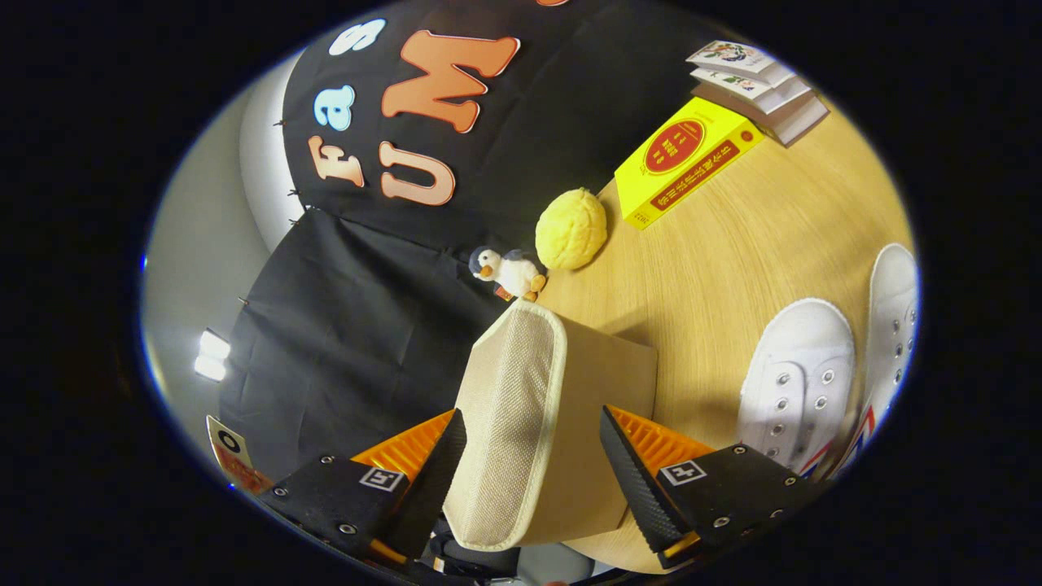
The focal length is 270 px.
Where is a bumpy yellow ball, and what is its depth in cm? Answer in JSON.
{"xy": [573, 222], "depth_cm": 42.7}
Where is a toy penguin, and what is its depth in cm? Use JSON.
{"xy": [508, 269], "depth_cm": 66.8}
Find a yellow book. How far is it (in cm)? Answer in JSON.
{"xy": [707, 135], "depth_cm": 21.3}
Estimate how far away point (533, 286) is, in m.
0.675
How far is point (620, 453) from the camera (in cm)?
9.8
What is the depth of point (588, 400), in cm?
18.8
